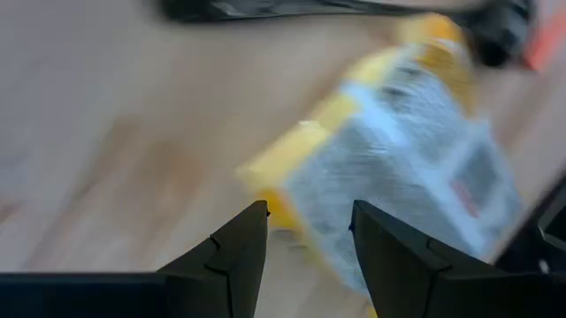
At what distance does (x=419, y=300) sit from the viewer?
63 millimetres

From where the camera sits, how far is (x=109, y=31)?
0.101m

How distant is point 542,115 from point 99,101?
26.2cm

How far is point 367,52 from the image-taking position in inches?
5.37

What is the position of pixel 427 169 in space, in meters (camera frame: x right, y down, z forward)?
(0.057, 0.003, 0.115)

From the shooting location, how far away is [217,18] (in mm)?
107

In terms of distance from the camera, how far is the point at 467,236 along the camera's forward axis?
0.135 meters

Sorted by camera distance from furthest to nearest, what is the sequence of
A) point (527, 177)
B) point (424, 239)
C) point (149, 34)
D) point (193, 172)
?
point (527, 177)
point (193, 172)
point (149, 34)
point (424, 239)

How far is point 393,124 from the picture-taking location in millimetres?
110

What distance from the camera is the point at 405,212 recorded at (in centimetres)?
12.1

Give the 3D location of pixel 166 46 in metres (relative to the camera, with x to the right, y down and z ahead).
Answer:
(-0.045, -0.044, 0.108)

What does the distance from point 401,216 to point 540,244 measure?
166 mm

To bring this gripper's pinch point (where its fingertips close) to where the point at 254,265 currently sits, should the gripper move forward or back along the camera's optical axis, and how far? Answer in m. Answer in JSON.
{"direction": "back", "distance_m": 0.028}

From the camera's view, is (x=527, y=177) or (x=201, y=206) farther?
(x=527, y=177)

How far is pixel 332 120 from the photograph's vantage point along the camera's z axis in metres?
0.117

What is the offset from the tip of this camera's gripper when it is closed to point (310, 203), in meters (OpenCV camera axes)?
(0.000, -0.002, 0.007)

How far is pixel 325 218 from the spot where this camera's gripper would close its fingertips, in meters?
0.011

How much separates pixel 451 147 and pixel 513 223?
0.159 m

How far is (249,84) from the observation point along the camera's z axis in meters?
0.123

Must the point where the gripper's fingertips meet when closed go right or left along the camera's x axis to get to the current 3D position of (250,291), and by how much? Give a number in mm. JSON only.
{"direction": "left", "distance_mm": 20}

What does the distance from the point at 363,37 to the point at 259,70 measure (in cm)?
5.2

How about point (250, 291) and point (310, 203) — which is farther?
point (310, 203)

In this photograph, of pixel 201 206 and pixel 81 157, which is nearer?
pixel 81 157

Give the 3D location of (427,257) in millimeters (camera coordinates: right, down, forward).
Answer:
(32, 22, 64)

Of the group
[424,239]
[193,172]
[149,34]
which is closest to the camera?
[424,239]

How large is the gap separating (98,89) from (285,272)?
0.412 ft

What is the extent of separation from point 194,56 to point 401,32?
96 millimetres
